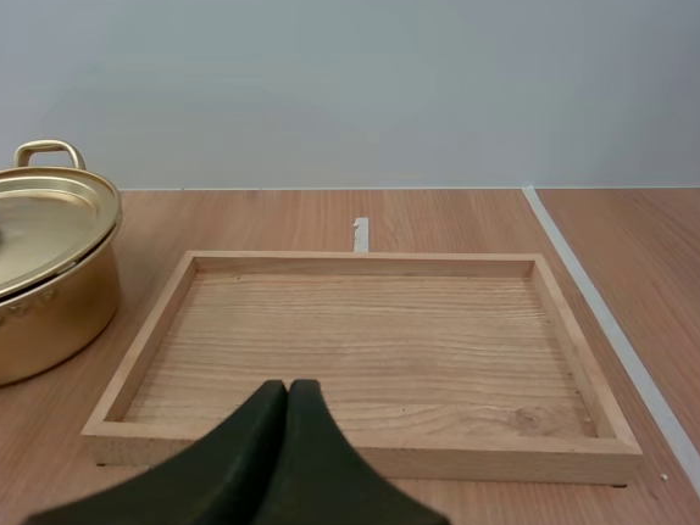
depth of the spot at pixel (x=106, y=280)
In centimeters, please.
30.4 cm
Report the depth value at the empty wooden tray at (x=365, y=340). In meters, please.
0.292 m
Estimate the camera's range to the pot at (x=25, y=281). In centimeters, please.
24.0 cm
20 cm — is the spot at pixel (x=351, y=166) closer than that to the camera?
Nope
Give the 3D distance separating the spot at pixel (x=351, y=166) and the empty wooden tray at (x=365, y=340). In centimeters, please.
22.6 cm
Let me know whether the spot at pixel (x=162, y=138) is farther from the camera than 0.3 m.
Yep
